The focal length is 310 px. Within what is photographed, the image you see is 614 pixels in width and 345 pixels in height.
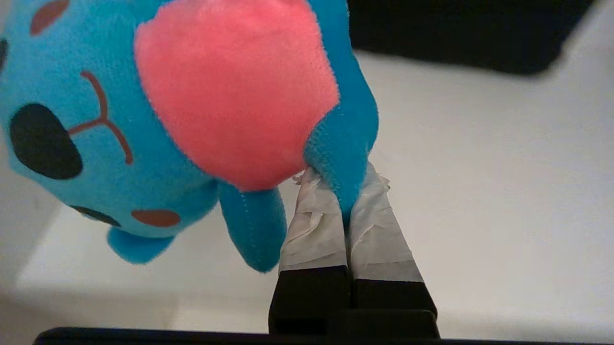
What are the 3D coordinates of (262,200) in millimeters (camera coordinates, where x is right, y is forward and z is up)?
(-18, 126, -10)

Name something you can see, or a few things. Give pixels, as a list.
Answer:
- pink-red belly [230, 91]

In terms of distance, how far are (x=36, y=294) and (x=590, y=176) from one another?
58.5 centimetres

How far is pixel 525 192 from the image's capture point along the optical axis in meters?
0.35

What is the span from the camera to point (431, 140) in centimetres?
38.8

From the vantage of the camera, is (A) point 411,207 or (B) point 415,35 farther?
(B) point 415,35

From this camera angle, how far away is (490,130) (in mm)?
414

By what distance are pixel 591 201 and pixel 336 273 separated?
426 mm

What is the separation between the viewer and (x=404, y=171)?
351mm

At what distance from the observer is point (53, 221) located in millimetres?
261

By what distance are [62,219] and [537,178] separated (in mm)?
498

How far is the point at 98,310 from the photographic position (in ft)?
0.77

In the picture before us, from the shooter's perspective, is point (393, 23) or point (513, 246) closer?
point (513, 246)

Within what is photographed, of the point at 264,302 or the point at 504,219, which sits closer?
the point at 264,302

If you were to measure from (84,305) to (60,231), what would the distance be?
0.07 metres

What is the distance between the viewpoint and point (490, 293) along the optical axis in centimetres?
27.4

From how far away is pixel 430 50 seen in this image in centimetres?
48.8

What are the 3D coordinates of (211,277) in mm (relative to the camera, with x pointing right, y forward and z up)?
(-78, 256, -83)
